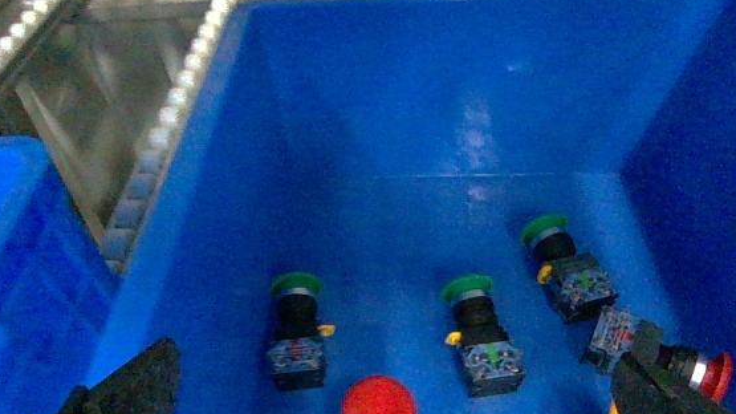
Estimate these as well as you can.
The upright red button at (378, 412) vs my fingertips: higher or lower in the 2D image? Lower.
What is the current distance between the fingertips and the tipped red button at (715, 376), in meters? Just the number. 0.309
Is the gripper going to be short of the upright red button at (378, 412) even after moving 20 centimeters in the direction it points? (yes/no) No.
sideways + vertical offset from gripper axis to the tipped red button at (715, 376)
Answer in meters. right: 0.215, then down: 0.158
